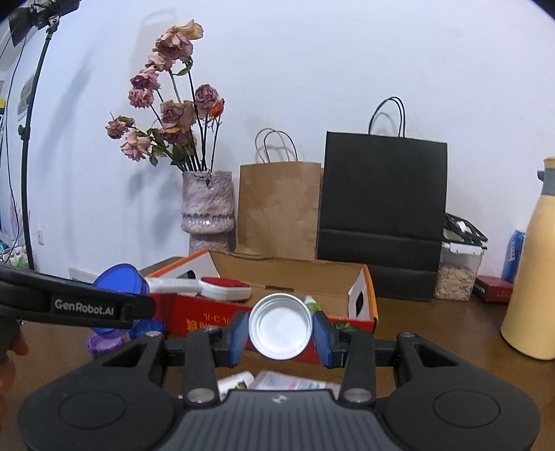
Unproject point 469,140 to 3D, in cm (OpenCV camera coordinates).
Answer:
(46.2, -22.2, 50.1)

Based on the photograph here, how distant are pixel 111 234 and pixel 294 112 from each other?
0.774 m

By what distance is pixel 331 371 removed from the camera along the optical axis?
27.4 cm

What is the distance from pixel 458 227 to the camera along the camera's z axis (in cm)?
44.7

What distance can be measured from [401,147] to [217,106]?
35.2 cm

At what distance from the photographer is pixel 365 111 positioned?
0.571 metres

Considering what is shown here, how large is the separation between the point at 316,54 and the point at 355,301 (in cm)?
59.3

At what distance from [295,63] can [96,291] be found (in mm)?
687

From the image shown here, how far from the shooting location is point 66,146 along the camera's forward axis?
0.917 meters

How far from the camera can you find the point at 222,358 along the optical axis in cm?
8.6

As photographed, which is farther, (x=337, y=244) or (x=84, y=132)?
(x=84, y=132)

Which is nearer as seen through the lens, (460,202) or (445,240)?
(445,240)

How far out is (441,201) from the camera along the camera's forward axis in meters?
0.444

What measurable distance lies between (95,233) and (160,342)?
108.3 centimetres

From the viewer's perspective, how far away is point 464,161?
0.514 m

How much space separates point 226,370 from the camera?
0.271 metres

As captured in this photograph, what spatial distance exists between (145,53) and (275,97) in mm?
565

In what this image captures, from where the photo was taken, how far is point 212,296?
0.370 metres

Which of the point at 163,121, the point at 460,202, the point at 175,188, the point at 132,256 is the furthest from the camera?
the point at 132,256

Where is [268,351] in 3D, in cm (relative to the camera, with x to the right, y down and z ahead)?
(-0.5, 6.8, 13.3)

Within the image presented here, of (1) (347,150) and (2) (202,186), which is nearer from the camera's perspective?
(1) (347,150)

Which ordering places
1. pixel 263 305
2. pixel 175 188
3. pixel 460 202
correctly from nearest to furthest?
pixel 263 305 < pixel 460 202 < pixel 175 188

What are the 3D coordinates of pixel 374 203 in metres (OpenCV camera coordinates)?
(0.186, -0.044, 0.492)
